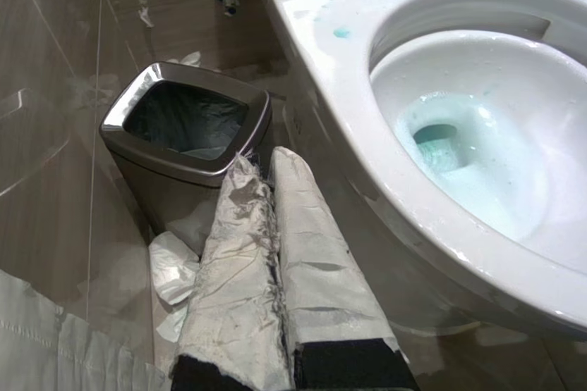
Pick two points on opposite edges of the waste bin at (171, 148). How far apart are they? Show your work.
Real span ~ 23.6 cm
Endpoints: (141, 207), (212, 72)
Apparent span = sqrt((212 - 141)**2 + (207 - 72)**2) = 153 px
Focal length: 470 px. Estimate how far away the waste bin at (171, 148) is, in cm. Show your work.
Depth = focal length * real span / apparent span = 470 * 23.6 / 153 = 72.5 cm
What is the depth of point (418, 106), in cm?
58.8
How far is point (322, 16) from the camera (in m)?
0.55
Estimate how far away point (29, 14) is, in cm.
52.0
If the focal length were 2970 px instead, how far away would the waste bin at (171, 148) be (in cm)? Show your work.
Depth = focal length * real span / apparent span = 2970 * 23.6 / 153 = 458.1 cm
